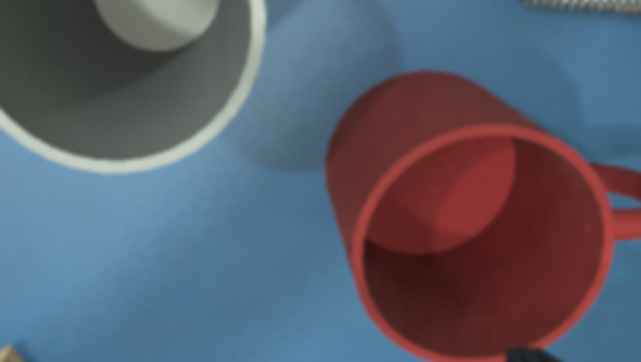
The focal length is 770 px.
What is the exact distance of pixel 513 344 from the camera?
24.3 cm

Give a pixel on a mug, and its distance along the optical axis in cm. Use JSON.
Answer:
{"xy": [475, 218], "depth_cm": 31.0}

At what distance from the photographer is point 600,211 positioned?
0.746 ft

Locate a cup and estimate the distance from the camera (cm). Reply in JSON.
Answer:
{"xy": [106, 12], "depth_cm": 27.1}

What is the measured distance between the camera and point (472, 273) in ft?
0.950

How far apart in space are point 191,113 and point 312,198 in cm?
11.0

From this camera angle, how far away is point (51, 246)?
302 mm

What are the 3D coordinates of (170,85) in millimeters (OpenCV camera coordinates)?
(-47, -29, 235)

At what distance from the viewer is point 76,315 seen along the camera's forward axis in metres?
0.312

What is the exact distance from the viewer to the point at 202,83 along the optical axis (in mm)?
219

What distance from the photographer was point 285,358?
0.327m

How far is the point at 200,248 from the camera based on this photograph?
30.8 centimetres

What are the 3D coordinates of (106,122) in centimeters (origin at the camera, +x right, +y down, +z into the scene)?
(-5.9, -1.6, 20.7)
